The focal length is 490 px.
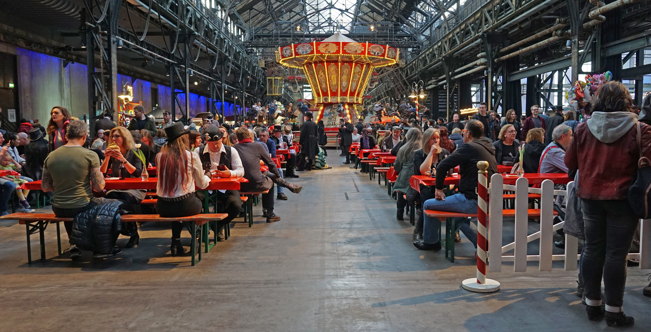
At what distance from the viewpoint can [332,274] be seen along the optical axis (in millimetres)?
4668

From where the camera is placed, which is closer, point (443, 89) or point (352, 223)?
point (352, 223)

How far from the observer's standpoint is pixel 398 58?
26016 mm

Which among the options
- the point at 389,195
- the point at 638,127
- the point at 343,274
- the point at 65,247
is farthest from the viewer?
the point at 389,195

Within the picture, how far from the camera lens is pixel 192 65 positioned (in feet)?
73.5

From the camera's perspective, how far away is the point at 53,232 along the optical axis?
6738 millimetres

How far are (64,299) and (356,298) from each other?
238cm

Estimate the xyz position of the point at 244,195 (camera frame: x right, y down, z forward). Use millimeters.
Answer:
(-1185, 432, 7238)

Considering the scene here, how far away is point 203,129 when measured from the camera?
886cm

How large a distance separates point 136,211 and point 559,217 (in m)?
5.67

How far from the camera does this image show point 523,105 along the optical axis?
1199 inches

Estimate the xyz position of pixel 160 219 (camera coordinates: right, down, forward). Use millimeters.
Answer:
(-1647, 540, 4926)

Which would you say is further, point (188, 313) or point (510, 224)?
point (510, 224)

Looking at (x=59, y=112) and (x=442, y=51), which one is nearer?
(x=59, y=112)

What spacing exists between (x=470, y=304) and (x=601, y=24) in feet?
33.5

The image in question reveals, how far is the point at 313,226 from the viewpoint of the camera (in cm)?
686

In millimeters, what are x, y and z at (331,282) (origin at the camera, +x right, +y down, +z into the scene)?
(58, 1043, 4422)

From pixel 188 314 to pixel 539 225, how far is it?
491cm

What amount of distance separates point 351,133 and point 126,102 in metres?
9.92

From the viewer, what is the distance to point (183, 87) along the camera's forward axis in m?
19.3

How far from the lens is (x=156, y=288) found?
4254 millimetres

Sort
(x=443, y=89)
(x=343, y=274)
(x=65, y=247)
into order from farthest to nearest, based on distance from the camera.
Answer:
(x=443, y=89)
(x=65, y=247)
(x=343, y=274)

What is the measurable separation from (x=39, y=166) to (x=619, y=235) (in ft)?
28.3
